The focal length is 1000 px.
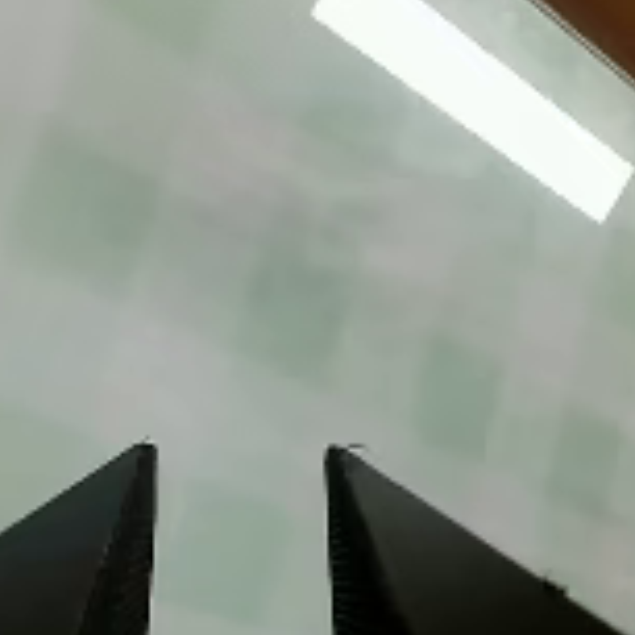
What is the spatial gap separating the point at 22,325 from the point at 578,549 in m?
0.249

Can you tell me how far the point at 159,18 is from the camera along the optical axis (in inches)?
11.67

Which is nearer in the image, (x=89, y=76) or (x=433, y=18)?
(x=89, y=76)

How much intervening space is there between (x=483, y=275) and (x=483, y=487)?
7.9cm

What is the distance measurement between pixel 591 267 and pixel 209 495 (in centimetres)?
19.4

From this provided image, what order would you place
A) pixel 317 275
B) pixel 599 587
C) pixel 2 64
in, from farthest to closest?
pixel 599 587, pixel 317 275, pixel 2 64

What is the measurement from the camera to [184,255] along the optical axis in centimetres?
30.1

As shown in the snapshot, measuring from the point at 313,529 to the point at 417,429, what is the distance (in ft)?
0.179

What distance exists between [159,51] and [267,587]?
0.170 metres

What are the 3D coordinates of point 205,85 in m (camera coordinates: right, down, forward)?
(-0.034, -0.072, 0.306)

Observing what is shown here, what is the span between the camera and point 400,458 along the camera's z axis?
0.351 meters

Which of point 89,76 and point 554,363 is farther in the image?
point 554,363

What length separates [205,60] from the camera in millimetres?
306

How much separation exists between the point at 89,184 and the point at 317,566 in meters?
0.145

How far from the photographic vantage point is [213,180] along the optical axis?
1.007ft

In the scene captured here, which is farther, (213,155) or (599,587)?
(599,587)

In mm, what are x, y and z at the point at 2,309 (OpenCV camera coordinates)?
(-86, -2, 266)

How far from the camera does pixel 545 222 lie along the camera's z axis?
0.396 meters

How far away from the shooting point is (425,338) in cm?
35.9

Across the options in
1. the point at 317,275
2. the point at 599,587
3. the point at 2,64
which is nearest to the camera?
the point at 2,64

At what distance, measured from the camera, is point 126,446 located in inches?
11.30

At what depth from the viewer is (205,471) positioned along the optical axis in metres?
0.305

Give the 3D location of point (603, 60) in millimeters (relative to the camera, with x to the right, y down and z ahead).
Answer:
(118, -106, 420)
